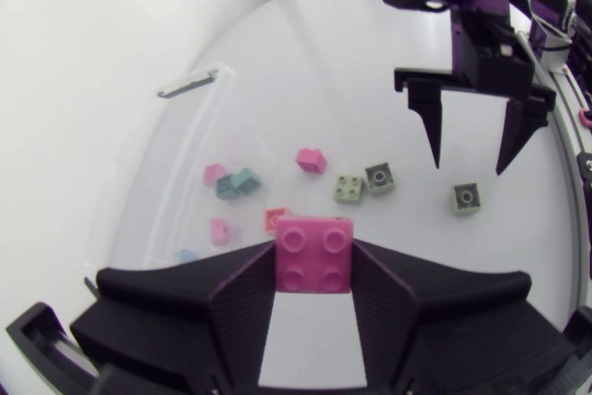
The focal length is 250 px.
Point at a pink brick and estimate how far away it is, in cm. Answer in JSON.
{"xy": [312, 162], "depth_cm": 32.0}
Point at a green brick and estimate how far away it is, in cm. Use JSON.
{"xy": [349, 182], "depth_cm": 30.1}
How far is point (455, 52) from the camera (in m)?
0.168
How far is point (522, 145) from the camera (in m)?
0.174
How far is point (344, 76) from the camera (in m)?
0.416
